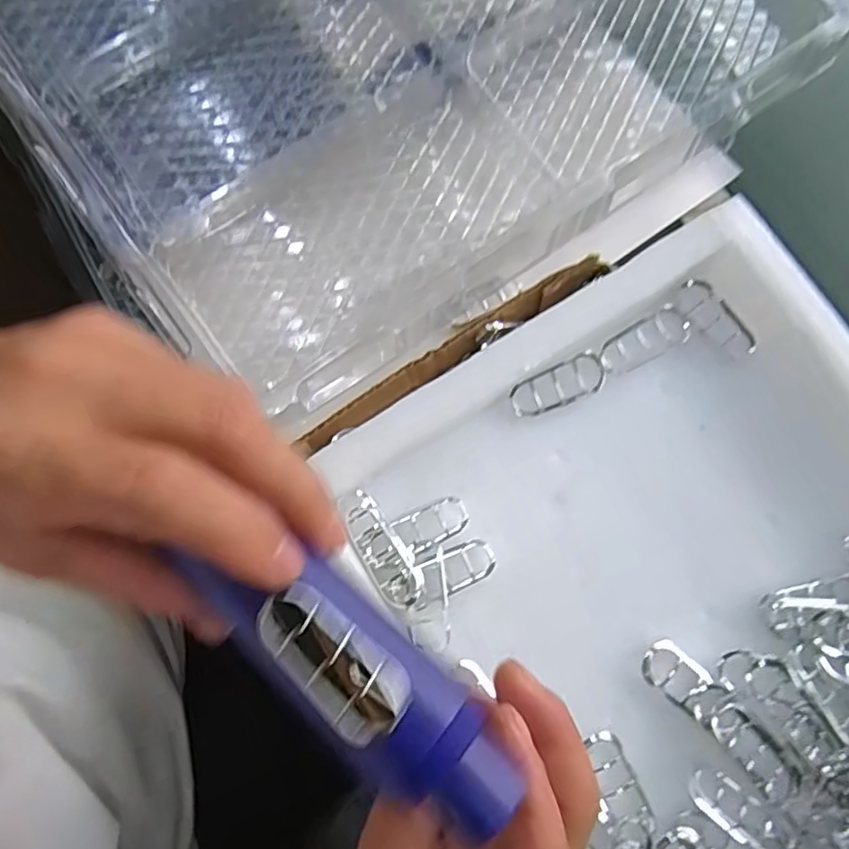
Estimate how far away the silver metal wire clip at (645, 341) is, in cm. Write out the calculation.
Edges: (601, 364), (685, 318)
Physical size ≈ 5.1 cm
Apparent size = √((685 − 601)² + (364 − 318)²) = 96 px
Focal length ≈ 630 px
Distance = focal length × physical size ÷ apparent size = 630 × 5.1 ÷ 96 = 33.5 cm
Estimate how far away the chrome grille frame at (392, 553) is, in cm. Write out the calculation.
Edges: (346, 494), (412, 606)
Physical size ≈ 6.2 cm
Apparent size = √((412 − 346)² + (606 − 494)²) = 130 px
Distance = focal length × physical size ÷ apparent size = 630 × 6.2 ÷ 130 = 30.0 cm
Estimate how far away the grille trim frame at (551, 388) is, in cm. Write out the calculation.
Edges: (512, 406), (603, 366)
Physical size ≈ 5.2 cm
Apparent size = √((603 − 512)² + (406 − 366)²) = 99 px
Distance = focal length × physical size ÷ apparent size = 630 × 5.2 ÷ 99 = 33.1 cm
